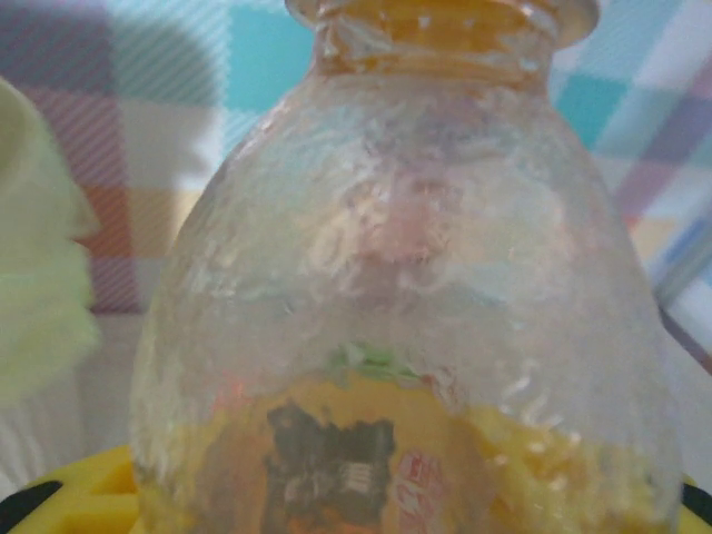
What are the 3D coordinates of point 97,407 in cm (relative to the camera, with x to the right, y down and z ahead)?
(-24.3, 13.4, 41.7)

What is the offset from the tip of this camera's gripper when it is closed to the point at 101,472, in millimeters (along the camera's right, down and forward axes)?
(-38, -5, -28)

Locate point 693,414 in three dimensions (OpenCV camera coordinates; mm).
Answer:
(476, 202, 598)

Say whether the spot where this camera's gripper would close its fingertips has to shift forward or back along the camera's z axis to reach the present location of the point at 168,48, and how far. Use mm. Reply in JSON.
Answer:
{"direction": "forward", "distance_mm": 258}

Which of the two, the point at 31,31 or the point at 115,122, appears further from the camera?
the point at 115,122

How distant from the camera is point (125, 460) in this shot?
2.73 inches

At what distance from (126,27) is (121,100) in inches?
2.33

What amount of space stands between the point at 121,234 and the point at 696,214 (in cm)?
82.6

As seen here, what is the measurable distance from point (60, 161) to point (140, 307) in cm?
33.0

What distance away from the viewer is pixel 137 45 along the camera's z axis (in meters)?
0.344

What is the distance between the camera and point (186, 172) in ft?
1.393

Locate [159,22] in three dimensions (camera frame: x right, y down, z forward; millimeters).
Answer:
(-149, -192, 338)

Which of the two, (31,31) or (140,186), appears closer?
(31,31)

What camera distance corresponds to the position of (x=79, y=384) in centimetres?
43.0

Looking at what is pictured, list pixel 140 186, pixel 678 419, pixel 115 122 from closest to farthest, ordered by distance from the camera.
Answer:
pixel 115 122
pixel 140 186
pixel 678 419

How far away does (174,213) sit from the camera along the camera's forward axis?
45.0 centimetres

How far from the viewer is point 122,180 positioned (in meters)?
0.414

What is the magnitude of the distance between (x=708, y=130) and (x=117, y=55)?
0.698 metres

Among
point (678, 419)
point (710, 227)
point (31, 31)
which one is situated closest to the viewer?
point (31, 31)

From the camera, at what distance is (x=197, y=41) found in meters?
0.353

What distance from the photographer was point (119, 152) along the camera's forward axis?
1.297 feet

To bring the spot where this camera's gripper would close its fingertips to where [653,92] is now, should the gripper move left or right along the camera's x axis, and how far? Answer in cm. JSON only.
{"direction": "right", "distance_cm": 35.6}

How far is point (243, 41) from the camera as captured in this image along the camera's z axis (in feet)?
1.188

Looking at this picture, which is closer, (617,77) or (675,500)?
(675,500)

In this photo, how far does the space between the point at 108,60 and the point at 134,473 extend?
1.233ft

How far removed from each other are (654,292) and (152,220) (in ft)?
2.764

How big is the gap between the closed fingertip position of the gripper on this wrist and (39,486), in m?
0.055
